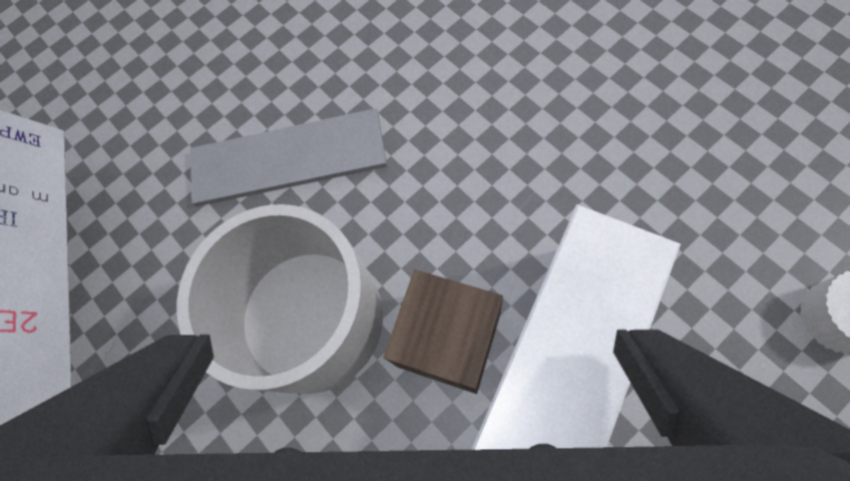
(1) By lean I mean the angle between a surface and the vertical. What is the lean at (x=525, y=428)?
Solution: 90°
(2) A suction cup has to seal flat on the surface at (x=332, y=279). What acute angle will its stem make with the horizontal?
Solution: 90°
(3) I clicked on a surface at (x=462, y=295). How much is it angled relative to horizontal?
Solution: 0°
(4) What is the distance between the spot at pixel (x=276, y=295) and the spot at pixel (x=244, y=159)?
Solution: 58 mm
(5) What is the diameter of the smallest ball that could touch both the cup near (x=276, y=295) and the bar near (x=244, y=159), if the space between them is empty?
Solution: 28 mm
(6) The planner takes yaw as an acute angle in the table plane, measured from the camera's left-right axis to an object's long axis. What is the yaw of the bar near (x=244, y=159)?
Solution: 10°
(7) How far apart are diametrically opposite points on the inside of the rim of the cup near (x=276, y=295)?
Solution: 45 mm
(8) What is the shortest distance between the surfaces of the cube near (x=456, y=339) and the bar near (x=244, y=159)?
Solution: 50 mm
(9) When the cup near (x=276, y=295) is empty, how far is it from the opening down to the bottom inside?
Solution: 34 mm
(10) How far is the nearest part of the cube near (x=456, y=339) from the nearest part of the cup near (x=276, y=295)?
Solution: 8 mm
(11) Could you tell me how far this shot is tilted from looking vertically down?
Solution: 20°
